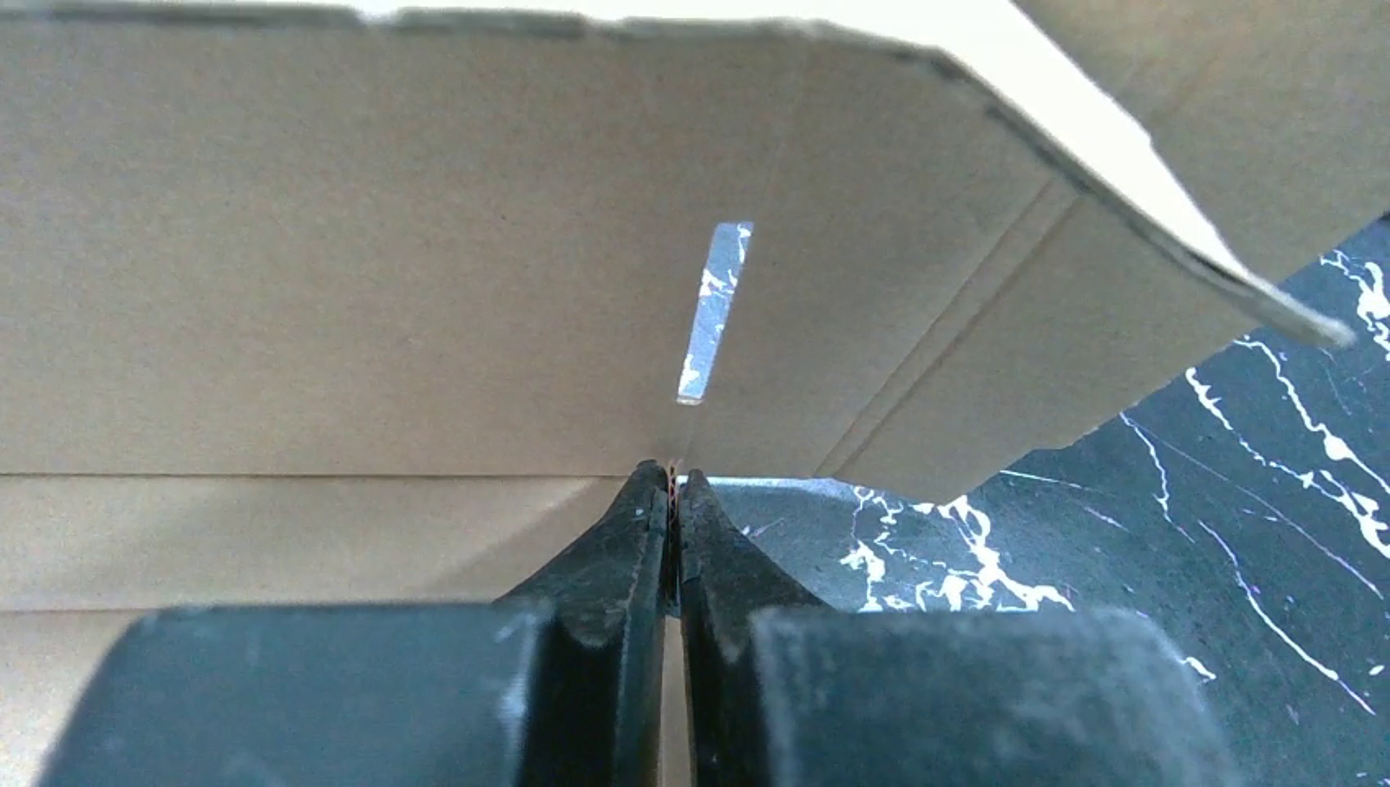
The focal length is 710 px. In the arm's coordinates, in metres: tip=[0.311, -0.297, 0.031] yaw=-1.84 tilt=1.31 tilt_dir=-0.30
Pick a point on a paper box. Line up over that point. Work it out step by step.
Paper box: at (328, 263)
Where the gripper would land: (670, 484)
Offset right in the image: about -0.049 m
Offset up in the image: about 0.004 m
Image right, in the arm's axes = (cos(yaw), sin(yaw)) = (cos(-1.84), sin(-1.84)) = (-0.266, -0.964)
Image up, in the arm's axes = (-sin(yaw), cos(yaw)) = (0.964, -0.266)
Move = offset right * image right + offset up * image up = -0.049 * (-0.266, -0.964) + 0.004 * (0.964, -0.266) = (0.017, 0.046) m
New position = tip + move = (0.311, -0.297) + (0.017, 0.046) = (0.328, -0.251) m
Distance to move = sqrt(0.017^2 + 0.046^2) = 0.049 m
Lined up already (within 0.02 m)? 0.049 >= 0.02, so no
